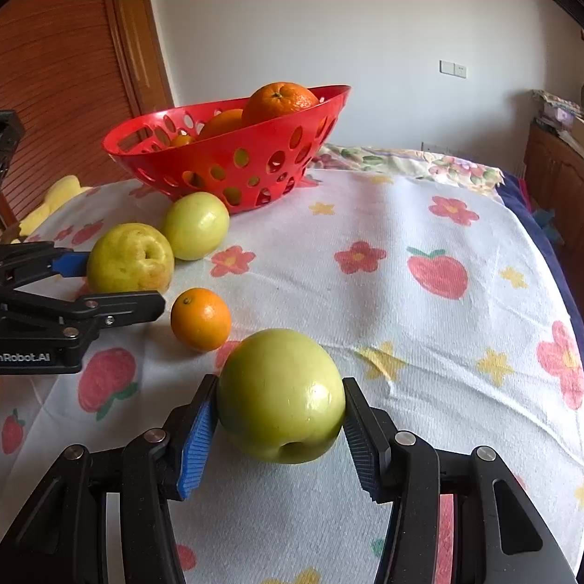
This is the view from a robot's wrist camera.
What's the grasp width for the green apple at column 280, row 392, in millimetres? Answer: About 45mm, judging by the image.
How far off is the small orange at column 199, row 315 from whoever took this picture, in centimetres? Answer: Maybe 13.5cm.
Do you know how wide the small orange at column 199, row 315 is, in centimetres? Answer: That'd be about 3.2cm.
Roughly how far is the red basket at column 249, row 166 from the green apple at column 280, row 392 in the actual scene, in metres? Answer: About 0.163m, straight-line.
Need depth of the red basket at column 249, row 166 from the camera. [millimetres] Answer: Close to 186mm.
